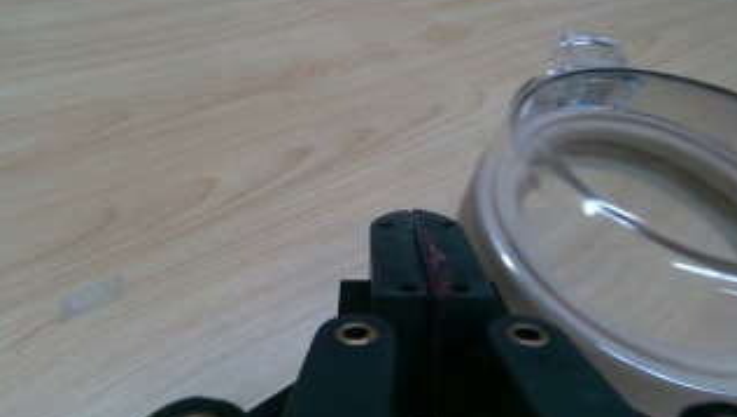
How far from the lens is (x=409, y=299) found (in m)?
0.080

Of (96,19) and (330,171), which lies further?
(96,19)

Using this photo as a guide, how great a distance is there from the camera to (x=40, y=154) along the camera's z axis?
226 millimetres

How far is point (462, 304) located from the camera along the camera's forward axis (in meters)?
0.079

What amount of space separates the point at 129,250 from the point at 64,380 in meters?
0.055

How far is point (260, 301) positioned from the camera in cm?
19.0

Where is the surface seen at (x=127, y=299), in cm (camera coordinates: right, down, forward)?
(-8.9, 3.4, 18.4)

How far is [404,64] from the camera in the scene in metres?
0.314

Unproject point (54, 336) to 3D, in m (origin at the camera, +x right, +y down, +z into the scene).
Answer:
(-0.108, 0.044, 0.171)

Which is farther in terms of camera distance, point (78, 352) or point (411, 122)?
point (411, 122)

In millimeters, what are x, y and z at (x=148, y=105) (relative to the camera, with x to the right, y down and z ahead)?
(-113, -52, 258)

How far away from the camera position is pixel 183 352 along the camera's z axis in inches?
6.80

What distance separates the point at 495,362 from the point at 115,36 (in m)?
0.307

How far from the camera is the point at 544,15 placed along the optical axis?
384 millimetres

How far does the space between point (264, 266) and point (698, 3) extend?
0.447m

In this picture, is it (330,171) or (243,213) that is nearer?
(243,213)

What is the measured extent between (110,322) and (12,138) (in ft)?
0.382

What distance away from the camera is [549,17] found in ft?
1.256

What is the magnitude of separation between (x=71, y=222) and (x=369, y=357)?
0.184m

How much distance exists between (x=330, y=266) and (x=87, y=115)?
0.148 metres

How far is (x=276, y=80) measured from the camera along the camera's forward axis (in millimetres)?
286

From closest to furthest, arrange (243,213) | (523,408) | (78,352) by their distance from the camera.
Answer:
(523,408) < (78,352) < (243,213)

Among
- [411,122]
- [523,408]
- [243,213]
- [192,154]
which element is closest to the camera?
[523,408]
